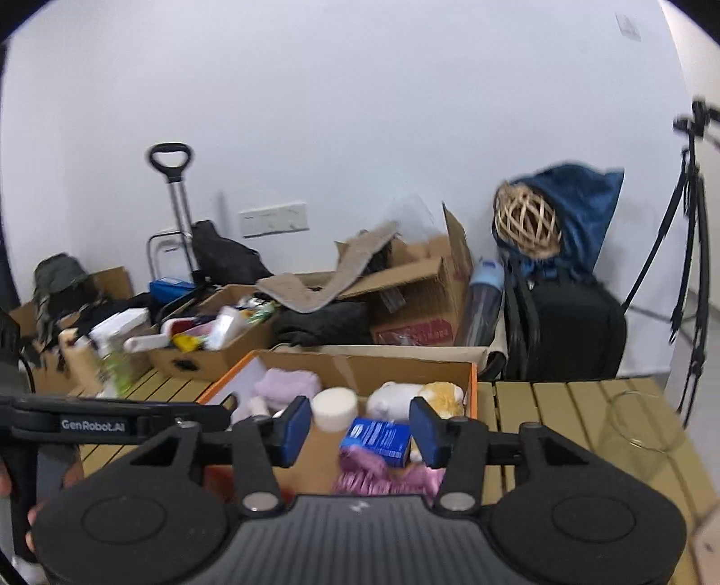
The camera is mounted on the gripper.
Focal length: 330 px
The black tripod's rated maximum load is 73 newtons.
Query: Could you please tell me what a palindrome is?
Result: A palindrome is a word or phrase that reads the same forwards and backwards, such as "level".
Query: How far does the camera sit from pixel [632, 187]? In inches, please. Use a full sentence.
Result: The estimated depth of pixel [632, 187] from the camera is 28.5 inches.
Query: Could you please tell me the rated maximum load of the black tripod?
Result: 73 newtons
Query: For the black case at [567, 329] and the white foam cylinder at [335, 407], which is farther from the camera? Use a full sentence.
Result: Comparing how far the black case at [567, 329] and the white foam cylinder at [335, 407] are from the camera, the farther is the black case.
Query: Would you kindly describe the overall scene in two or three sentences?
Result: A black robotic gripper is in the foreground, facing an assortment of items in a cardboard box on a slatted wooden surface. Behind it are more cardboard boxes, bags and assorted clutter against a plain pale wall. A black tripod stands on the right.
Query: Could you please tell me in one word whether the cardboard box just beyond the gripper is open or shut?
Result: Open
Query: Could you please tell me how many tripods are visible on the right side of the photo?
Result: One tripod
